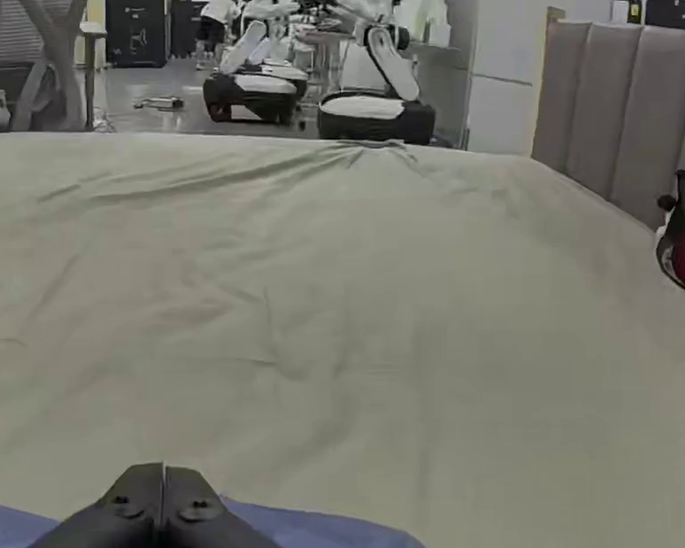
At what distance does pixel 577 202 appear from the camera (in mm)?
922

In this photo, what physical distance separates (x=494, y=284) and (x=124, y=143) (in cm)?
74.1

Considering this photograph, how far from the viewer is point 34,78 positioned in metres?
1.043

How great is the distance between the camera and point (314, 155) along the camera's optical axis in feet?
3.194

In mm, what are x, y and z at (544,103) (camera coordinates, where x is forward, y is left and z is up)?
(1153, -514, 392)

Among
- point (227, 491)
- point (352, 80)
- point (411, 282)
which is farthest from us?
point (352, 80)

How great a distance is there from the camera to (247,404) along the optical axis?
32.9 centimetres

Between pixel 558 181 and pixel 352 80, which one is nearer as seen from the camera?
pixel 558 181

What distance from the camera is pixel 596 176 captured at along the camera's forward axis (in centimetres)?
99.4

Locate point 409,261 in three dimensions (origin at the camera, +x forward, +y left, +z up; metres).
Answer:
(0.583, -0.077, 0.014)

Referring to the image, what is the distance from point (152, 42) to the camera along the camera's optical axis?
243.18 inches

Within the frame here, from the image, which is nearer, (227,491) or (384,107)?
(227,491)

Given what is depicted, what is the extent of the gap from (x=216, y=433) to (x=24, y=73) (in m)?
1.183

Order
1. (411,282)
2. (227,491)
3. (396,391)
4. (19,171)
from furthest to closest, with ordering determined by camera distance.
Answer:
1. (19,171)
2. (411,282)
3. (396,391)
4. (227,491)

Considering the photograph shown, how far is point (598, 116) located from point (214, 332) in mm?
941

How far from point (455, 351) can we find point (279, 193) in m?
0.405

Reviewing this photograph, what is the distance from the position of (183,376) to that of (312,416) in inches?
3.78

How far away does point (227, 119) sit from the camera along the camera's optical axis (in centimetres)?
355.4

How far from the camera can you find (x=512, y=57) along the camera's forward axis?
2.923 m

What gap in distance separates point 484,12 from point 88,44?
242.8 centimetres

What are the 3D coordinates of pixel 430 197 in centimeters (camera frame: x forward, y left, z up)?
(82.3, -14.7, 12.0)

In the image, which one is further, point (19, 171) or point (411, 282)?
point (19, 171)

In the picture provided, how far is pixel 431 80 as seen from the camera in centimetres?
358.6
